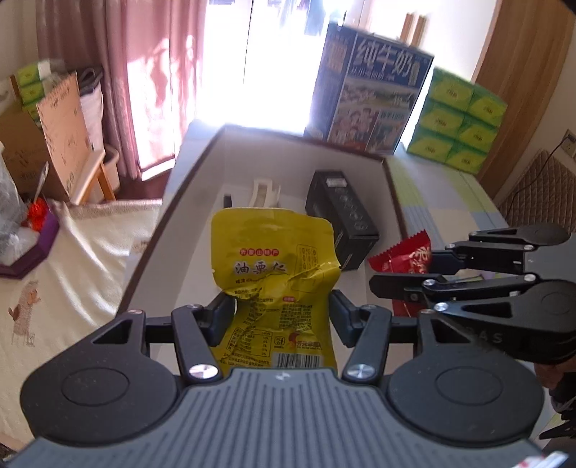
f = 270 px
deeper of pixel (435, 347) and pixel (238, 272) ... pixel (238, 272)
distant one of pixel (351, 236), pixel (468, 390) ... pixel (351, 236)
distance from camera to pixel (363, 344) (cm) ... 7
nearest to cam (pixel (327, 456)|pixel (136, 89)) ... pixel (327, 456)
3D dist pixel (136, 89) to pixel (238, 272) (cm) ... 152
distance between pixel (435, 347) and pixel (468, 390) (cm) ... 2
